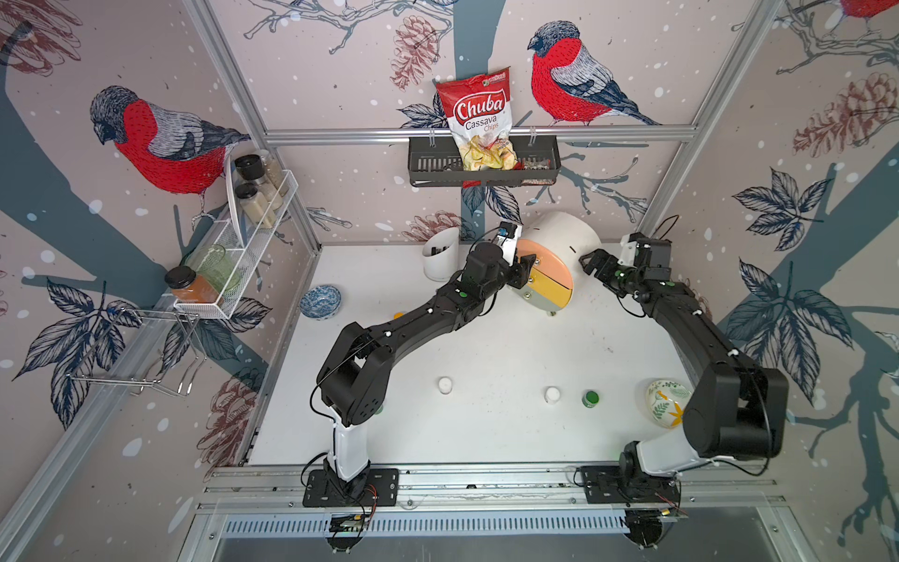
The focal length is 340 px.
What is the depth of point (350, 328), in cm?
51.3
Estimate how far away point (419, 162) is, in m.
0.949
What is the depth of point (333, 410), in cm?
52.9
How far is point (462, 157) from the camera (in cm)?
88.6
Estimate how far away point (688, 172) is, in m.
1.012
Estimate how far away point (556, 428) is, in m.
0.827
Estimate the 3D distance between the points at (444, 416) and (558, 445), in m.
0.279
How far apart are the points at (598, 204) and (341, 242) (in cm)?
92.8
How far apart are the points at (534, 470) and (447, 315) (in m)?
0.458
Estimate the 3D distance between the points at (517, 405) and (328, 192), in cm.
86.9
